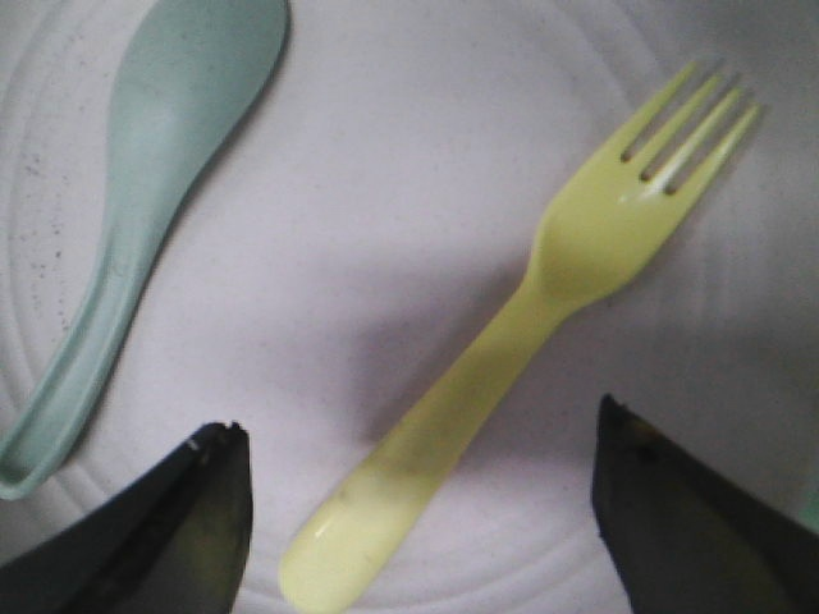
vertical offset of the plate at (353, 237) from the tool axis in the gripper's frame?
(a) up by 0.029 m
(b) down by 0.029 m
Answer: (a) up by 0.029 m
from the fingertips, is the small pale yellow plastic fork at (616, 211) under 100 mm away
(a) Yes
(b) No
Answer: (a) Yes
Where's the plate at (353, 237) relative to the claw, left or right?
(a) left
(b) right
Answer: (a) left
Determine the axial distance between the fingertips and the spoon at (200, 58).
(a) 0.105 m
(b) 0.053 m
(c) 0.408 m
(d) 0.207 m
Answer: (b) 0.053 m
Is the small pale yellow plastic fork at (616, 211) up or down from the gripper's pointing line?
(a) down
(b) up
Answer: (b) up
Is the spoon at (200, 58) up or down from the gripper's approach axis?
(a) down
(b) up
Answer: (b) up
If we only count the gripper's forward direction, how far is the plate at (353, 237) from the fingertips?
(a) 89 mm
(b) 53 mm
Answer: (b) 53 mm
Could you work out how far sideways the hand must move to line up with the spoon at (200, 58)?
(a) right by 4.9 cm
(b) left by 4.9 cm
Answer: (b) left by 4.9 cm
